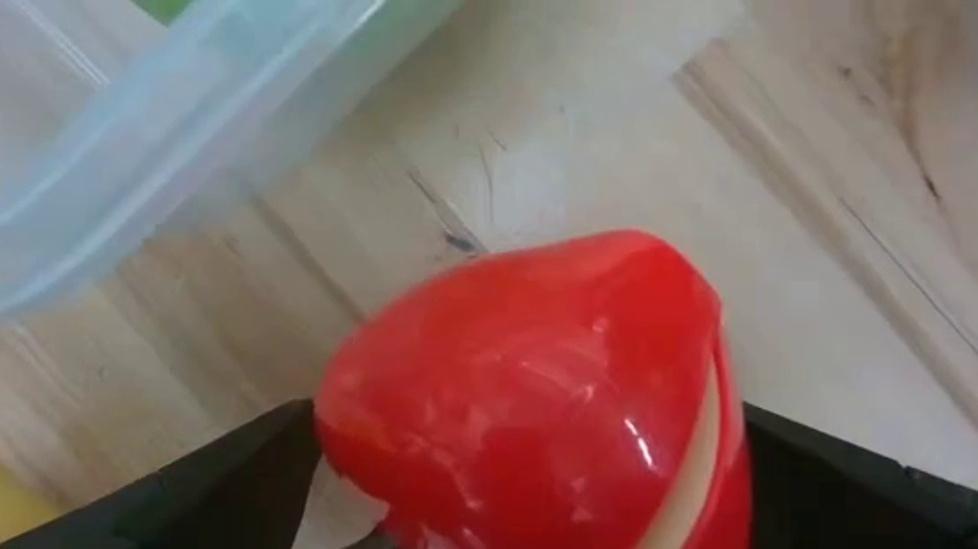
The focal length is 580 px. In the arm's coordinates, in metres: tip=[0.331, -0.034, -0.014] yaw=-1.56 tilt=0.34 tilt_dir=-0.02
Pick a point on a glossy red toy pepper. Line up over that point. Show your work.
Glossy red toy pepper: at (544, 428)
Where the gripper would land: (510, 417)
Offset right in the image ≈ 0.000 m
Offset up in the image ≈ 0.006 m
Image right, in the arm's axes = (cos(yaw), sin(yaw)) = (cos(-1.56), sin(-1.56)) = (0.011, -1.000)
Image up, in the arm's axes = (-sin(yaw), cos(yaw)) = (1.000, 0.011)
Move = offset right * image right + offset up * image up = 0.000 * (0.011, -1.000) + 0.006 * (1.000, 0.011) = (0.006, 0.000) m
Target = tip + move = (0.331, -0.034) + (0.006, 0.000) = (0.337, -0.034) m
Length of the move = sqrt(0.006^2 + 0.000^2) = 0.006 m
Lined up before moving (within 0.02 m)? 0.006 < 0.02, so yes
